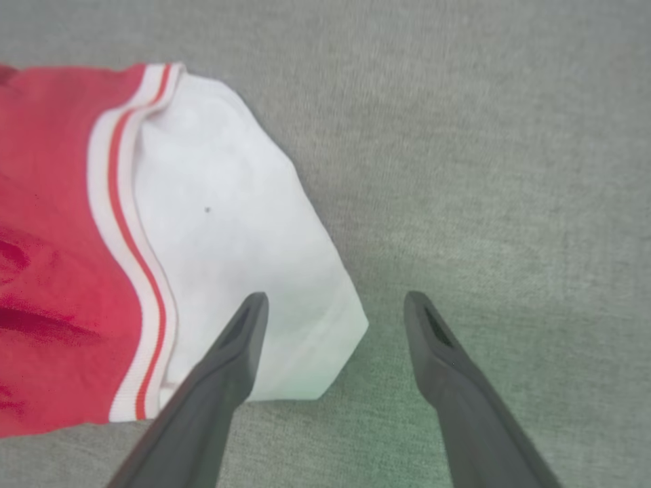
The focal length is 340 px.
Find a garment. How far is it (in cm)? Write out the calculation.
Pixel: (102, 209)
Opposite edges: (90, 68), (134, 419)
Size in the image = sqrt((134 - 90)^2 + (419 - 68)^2) = 354 px
Real size ≈ 13.9 cm
Distance = focal length * real size / size in the image = 340 * 13.9 / 354 = 13.4 cm
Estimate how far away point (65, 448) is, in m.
0.139
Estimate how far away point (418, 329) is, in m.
0.090
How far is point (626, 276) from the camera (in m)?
0.129
